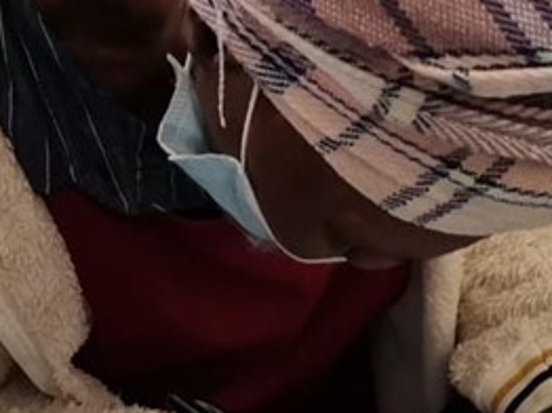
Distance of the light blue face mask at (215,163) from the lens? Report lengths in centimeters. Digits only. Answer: 89.5
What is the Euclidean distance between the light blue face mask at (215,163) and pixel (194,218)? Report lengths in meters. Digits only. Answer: 0.122
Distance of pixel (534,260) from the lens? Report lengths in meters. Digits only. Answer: 1.089
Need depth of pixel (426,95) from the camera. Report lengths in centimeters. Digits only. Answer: 78.2
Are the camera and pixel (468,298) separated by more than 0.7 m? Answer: Yes.
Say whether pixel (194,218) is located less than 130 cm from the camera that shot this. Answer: Yes.
